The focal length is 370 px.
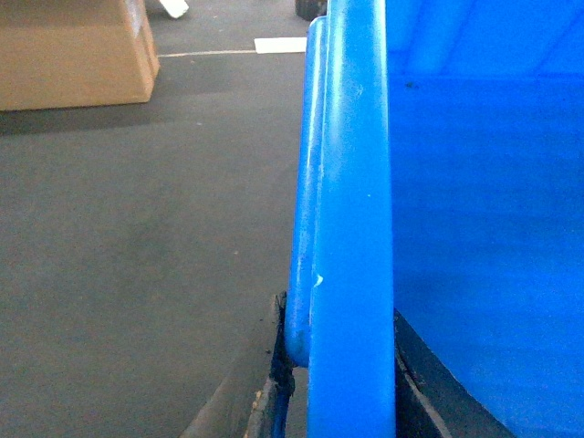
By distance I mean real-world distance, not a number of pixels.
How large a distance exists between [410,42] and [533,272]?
0.544 ft

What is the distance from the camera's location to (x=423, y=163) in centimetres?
25.8

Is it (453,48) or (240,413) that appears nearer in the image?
(240,413)

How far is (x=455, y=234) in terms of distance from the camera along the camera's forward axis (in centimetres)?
23.9

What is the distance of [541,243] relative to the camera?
0.770 feet

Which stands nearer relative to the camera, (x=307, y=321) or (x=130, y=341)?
(x=307, y=321)

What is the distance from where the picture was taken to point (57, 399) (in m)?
0.38

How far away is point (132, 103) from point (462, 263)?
0.79 meters

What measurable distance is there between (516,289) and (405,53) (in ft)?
0.55

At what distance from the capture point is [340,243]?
72mm

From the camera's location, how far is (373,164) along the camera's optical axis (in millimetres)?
79

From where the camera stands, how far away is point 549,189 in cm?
24.8

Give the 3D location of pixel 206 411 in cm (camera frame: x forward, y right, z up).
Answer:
(6.7, -1.7, -3.4)

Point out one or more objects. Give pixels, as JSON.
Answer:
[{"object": "brown cardboard box", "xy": [74, 50]}]

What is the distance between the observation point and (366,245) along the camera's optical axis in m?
0.07

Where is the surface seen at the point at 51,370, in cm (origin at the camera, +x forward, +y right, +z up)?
(39.7, -27.1, -15.6)

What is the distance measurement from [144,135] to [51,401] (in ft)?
1.65

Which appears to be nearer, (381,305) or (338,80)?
(381,305)
